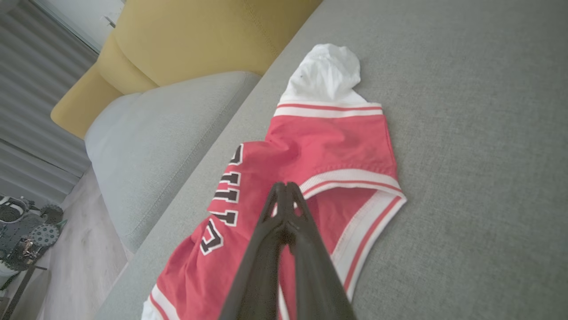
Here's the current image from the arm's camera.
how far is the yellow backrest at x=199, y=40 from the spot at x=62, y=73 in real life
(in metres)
Around 3.029 m
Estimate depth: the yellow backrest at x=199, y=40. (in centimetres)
Around 67.1 cm
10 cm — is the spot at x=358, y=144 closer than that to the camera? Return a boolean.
False
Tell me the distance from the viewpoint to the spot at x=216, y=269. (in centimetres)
Around 17.1 cm
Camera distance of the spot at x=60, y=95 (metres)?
Around 2.455 m
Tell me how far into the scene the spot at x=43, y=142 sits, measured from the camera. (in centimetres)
Around 243.0 cm
